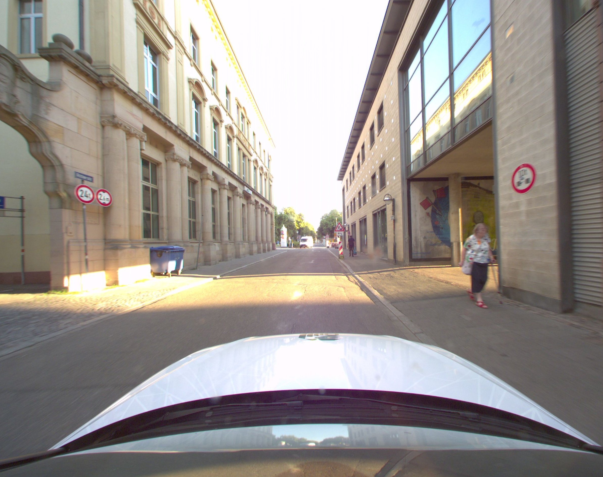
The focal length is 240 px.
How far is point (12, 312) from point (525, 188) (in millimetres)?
11256

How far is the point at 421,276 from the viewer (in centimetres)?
865

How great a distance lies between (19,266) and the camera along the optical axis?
30.6 feet

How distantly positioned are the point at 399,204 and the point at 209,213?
11945 mm

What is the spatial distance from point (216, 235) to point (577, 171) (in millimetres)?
19047

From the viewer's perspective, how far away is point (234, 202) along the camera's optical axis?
73.9 ft

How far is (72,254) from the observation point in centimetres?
794

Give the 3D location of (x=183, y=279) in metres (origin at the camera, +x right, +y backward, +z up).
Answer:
(-5.11, -10.96, -1.75)

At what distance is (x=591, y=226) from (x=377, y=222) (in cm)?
1308

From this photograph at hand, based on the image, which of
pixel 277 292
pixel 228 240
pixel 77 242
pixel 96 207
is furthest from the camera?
pixel 228 240

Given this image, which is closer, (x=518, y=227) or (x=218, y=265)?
(x=518, y=227)

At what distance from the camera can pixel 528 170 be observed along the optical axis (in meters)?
4.45

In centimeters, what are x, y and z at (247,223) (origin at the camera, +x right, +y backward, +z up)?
(-576, -2704, 156)

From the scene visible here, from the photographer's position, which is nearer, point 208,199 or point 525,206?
point 525,206

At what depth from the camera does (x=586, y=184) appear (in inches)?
145

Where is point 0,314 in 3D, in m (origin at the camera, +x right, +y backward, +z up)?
(-6.61, -5.77, -1.65)

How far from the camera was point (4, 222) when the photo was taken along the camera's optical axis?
9377mm

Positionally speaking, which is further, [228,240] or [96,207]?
[228,240]

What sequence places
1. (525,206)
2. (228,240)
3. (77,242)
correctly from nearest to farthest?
(525,206), (77,242), (228,240)

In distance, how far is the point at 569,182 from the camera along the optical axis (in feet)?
12.8

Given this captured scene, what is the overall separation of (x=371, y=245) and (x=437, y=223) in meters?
7.34

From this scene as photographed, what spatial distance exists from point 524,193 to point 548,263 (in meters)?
1.39

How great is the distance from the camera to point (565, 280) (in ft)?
13.0
